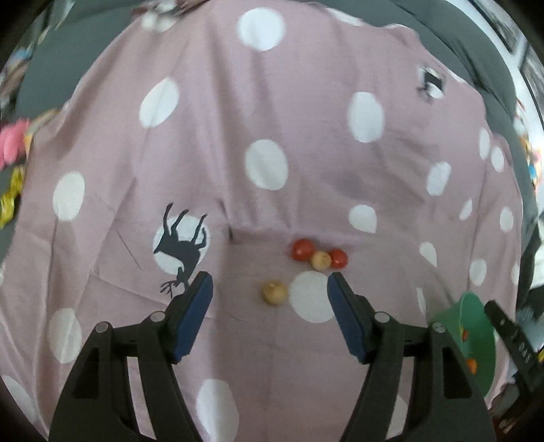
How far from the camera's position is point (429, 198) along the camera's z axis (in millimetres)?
319

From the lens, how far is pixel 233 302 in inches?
8.21

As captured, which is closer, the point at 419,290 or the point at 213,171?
the point at 213,171

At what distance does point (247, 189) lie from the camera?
0.245m

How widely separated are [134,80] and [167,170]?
15.8 centimetres

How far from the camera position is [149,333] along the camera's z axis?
6.1 centimetres

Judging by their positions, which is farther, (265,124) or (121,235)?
(265,124)

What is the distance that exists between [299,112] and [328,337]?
0.285 meters

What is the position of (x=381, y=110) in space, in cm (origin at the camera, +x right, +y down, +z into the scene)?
(15.4, -15.8, 23.4)

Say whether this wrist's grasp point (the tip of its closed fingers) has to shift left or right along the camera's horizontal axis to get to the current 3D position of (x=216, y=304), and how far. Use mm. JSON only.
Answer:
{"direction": "left", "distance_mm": 50}

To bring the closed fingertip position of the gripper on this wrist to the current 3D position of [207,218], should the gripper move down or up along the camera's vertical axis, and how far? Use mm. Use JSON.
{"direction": "up", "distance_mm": 40}

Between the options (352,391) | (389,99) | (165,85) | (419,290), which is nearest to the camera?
(352,391)

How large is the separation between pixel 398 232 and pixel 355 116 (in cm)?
24.3

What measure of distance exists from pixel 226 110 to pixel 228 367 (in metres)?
0.278

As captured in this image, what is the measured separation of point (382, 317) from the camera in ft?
0.232

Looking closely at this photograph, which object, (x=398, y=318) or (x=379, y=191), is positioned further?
(x=379, y=191)

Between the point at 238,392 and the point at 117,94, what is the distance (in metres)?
0.394

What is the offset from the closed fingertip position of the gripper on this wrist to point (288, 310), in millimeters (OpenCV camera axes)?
(18, 64, 91)

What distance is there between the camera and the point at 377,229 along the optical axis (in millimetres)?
351

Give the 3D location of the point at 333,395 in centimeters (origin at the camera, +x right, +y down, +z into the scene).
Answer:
(6.6, 18.6, 16.0)

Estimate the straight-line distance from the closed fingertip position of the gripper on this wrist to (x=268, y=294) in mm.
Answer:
92

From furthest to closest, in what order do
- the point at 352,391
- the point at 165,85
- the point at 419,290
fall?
the point at 419,290
the point at 165,85
the point at 352,391

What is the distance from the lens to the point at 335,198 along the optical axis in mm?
325

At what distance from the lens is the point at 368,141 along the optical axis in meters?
0.262

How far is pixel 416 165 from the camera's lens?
0.278 m

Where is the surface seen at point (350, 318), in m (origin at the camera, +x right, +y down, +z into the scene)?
(0.033, 0.041, 0.078)

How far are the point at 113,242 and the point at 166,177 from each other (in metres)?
0.100
